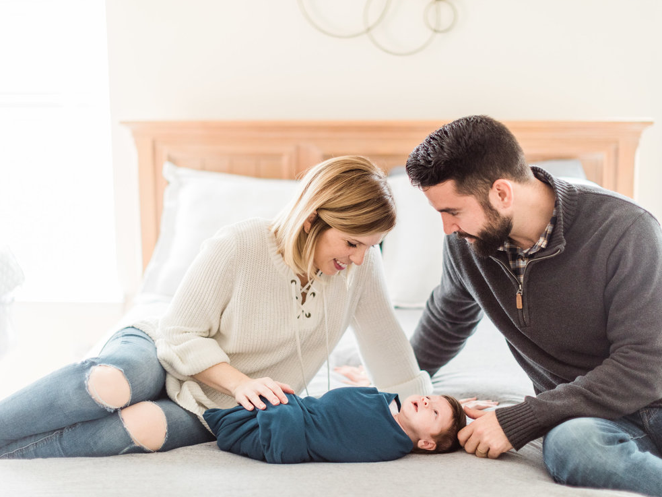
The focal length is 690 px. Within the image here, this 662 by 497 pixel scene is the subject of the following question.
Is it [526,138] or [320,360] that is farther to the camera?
[526,138]

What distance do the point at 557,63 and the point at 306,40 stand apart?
3.16 feet

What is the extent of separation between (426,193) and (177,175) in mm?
1409

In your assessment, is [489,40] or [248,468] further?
[489,40]

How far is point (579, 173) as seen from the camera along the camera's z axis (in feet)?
7.90

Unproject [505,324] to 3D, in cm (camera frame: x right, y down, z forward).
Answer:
(39, 17, 152)

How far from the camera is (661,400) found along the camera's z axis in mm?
1332

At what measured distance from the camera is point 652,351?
1.25 metres

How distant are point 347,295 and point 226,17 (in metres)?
1.52

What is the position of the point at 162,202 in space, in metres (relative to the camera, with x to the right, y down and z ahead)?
(-0.67, -0.18, 2.73)

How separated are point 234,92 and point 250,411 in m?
1.67

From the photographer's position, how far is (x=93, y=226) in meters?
2.93

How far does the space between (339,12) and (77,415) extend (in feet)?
6.11

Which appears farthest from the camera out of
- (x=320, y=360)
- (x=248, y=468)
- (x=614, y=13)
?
(x=614, y=13)

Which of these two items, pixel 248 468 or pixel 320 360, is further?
pixel 320 360

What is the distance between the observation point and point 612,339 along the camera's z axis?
1.32 m

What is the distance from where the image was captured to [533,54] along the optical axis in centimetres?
259

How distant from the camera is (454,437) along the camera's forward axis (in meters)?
1.35

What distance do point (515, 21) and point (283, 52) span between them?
2.92 feet

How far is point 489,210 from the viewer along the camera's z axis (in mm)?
1387

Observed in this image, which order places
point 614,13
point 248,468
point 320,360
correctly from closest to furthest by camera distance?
1. point 248,468
2. point 320,360
3. point 614,13

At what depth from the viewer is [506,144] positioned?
138 cm

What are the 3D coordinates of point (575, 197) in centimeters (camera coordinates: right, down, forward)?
(51, -11, 141)
